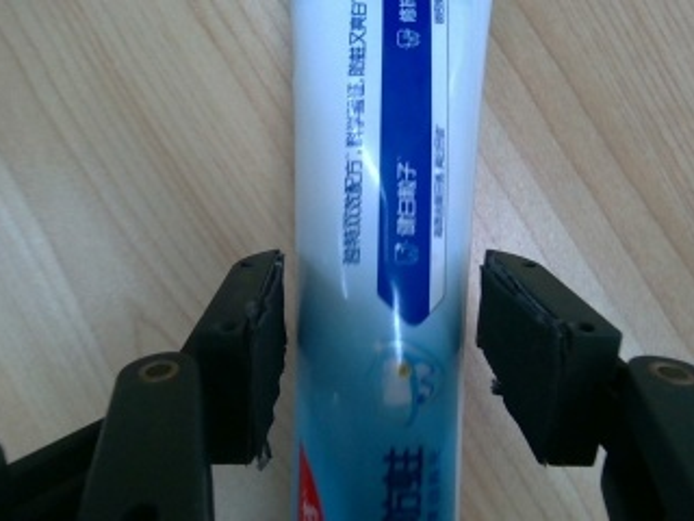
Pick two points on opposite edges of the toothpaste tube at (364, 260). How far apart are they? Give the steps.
Real size ~ 3.1 cm
Edge pixels: (300, 260), (467, 260)
Size in the image = 467 - 300 = 167 px
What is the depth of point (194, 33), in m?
0.13
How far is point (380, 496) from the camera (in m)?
0.09
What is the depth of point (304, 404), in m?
0.09
